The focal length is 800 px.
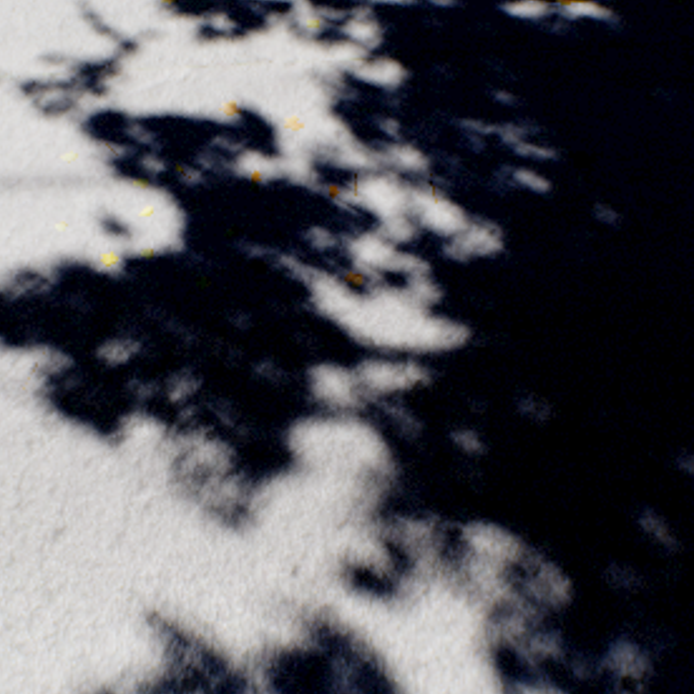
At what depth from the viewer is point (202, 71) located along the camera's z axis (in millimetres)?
4722

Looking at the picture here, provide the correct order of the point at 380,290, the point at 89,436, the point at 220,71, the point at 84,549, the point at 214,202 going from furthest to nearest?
the point at 220,71
the point at 214,202
the point at 380,290
the point at 89,436
the point at 84,549

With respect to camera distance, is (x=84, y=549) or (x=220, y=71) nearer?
(x=84, y=549)

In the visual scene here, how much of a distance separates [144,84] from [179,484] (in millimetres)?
2599

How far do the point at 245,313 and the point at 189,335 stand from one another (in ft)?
0.93

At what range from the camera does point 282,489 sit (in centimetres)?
330

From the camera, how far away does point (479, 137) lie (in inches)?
175

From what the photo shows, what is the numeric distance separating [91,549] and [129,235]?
5.41 feet

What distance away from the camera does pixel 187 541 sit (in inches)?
124

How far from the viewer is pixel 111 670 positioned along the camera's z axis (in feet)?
9.45

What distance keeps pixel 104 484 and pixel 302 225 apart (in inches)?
64.5

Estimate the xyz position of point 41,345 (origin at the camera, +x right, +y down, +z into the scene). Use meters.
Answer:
(-1.45, -0.01, 3.62)

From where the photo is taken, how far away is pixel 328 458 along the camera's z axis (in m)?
3.38

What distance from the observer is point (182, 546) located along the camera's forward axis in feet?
10.3

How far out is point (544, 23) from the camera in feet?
16.4

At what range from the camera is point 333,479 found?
3.33 meters

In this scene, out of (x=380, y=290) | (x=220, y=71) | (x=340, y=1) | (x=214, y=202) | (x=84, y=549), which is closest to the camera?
(x=84, y=549)

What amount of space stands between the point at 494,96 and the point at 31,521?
3.32m

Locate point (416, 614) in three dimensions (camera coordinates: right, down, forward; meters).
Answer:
(0.23, 0.98, 3.06)

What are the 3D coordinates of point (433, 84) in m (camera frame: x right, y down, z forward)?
(0.47, -1.51, 4.68)

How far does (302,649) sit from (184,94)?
317cm

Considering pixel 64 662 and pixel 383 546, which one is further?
pixel 383 546

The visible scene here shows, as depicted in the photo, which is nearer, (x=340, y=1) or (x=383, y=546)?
(x=383, y=546)
